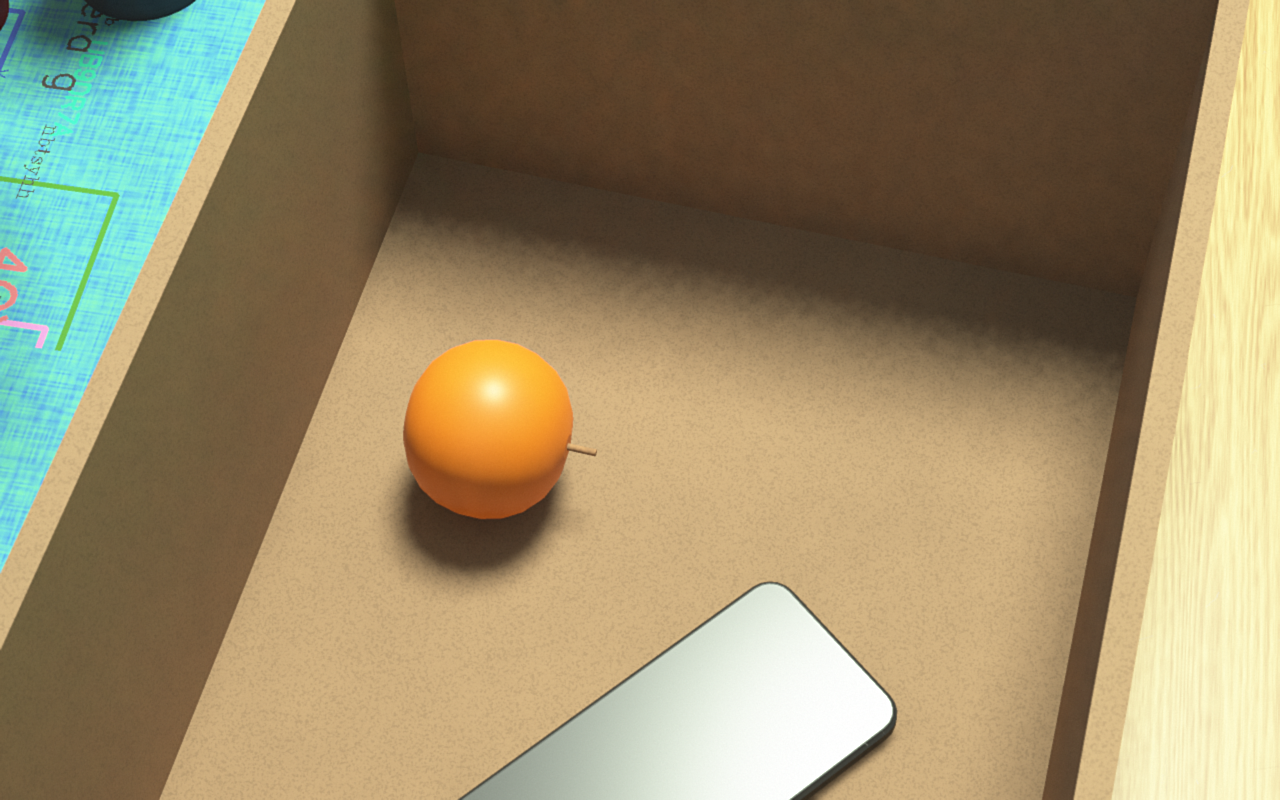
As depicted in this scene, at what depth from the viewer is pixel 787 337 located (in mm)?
879

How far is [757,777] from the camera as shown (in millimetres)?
776

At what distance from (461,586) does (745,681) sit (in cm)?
10.6

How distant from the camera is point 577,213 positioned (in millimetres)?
911

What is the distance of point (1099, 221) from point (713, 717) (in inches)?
9.06

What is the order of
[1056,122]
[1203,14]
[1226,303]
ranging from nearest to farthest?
[1203,14]
[1056,122]
[1226,303]

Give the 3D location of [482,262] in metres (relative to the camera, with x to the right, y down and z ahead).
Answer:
(-0.060, -0.052, 0.900)

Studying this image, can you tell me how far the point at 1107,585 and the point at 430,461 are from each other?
24.7 centimetres

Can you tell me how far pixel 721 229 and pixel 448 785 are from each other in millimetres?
246

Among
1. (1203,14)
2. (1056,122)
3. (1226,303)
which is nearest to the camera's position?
(1203,14)

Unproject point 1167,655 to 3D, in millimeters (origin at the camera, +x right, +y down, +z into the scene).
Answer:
(180, 87, 811)

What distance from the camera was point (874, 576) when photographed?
2.705ft

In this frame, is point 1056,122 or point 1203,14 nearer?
point 1203,14

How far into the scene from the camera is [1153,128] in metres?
0.805

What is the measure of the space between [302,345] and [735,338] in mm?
160

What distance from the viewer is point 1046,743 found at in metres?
0.790

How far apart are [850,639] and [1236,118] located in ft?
0.923

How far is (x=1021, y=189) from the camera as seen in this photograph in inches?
33.47

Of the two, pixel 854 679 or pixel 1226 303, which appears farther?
pixel 1226 303

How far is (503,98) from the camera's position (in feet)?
2.905

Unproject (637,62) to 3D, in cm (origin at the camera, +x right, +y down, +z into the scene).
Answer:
(-0.1, -12.1, 84.8)

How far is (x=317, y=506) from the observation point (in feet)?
2.769
